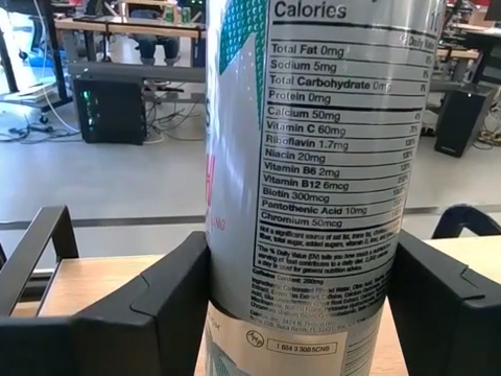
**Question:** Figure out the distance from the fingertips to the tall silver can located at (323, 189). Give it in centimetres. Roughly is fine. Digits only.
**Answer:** 4

